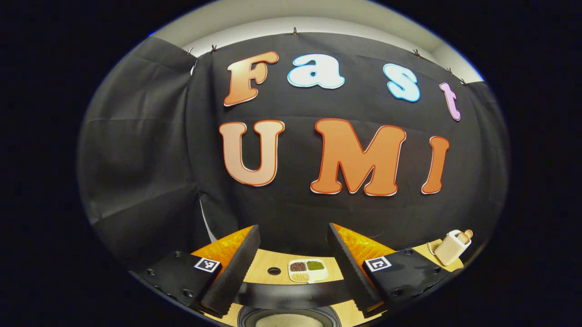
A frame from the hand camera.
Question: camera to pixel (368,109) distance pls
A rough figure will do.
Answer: 421 millimeters

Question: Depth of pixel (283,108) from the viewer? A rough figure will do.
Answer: 516 millimeters

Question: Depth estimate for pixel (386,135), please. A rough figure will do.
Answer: 419 millimeters

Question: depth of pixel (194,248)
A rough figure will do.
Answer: 620 millimeters

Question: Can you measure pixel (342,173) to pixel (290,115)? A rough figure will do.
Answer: 308 millimeters

